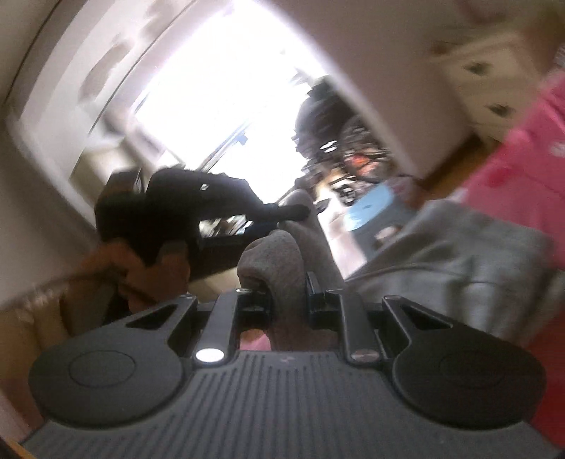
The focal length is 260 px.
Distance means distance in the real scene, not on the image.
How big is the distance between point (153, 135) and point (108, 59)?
0.99m

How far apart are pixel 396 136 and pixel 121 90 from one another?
271.4 centimetres

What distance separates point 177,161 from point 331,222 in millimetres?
1616

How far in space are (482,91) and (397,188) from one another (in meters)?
0.62

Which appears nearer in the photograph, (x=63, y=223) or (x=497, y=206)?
(x=497, y=206)

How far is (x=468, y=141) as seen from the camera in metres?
1.10

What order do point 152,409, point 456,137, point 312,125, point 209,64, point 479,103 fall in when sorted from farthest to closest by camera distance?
point 209,64 > point 312,125 > point 456,137 > point 479,103 > point 152,409

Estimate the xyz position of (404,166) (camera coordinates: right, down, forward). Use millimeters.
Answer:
(666, -305, 1392)

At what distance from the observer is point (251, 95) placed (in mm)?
2589

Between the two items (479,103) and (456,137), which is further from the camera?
(456,137)

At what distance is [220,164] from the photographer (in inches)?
114.37

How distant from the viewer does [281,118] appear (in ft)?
8.79

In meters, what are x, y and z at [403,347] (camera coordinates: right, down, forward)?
(0.032, 0.034, 0.061)

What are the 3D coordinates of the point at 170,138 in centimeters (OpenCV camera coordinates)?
(-126.1, -88.9, 260.9)

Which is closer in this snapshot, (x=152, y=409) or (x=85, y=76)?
(x=152, y=409)

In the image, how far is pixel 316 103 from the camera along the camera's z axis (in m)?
1.55

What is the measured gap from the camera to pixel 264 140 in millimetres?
2789

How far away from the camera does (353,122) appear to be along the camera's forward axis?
1496mm

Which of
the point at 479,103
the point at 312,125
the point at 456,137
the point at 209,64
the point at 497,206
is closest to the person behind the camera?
the point at 497,206

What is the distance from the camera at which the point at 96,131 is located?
2142 millimetres

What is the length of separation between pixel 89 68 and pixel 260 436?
3.00 meters

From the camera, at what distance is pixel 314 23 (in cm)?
95.8

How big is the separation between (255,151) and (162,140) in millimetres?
1022
